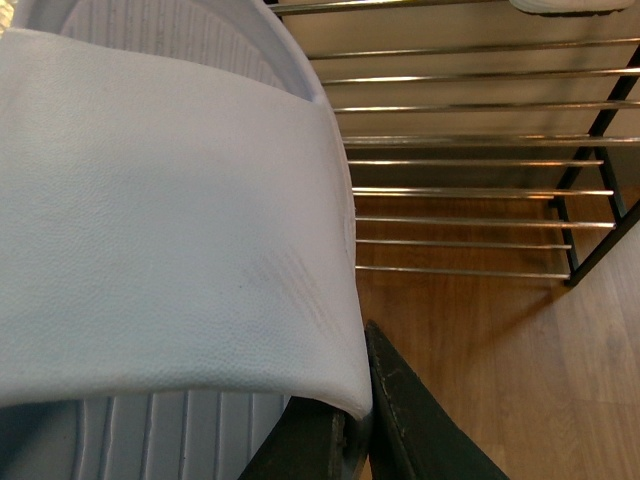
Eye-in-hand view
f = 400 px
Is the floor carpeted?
No, it looks like wood.

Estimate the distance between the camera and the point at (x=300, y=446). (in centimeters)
5.9cm

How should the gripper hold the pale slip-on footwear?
Pinch the edge of its wide strap firmly and lift it slowly, keeping it clear of the rack.

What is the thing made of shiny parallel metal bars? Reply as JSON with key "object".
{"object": "metal rack"}

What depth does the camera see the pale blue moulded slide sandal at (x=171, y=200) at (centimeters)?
6.6cm

